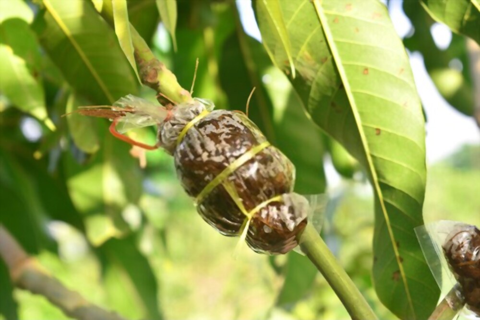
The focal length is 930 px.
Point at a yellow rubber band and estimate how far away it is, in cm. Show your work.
Position in the image: (229, 171)
Opposite edges: (195, 200), (267, 141)
Apparent size = sqrt((267 - 195)^2 + (200 - 141)^2) = 93 px
Physical size ≈ 6.0 cm
Depth = focal length * physical size / apparent size = 930 * 6.0 / 93 = 60.0 cm
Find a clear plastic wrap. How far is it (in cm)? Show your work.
Position in the image: (225, 170)
Opposite edges: (129, 95), (300, 231)
Apparent size = sqrt((300 - 129)^2 + (231 - 95)^2) = 218 px
Physical size ≈ 14.1 cm
Depth = focal length * physical size / apparent size = 930 * 14.1 / 218 = 60.2 cm
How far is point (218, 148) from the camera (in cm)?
59.3
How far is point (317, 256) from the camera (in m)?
0.581
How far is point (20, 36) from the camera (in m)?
0.833
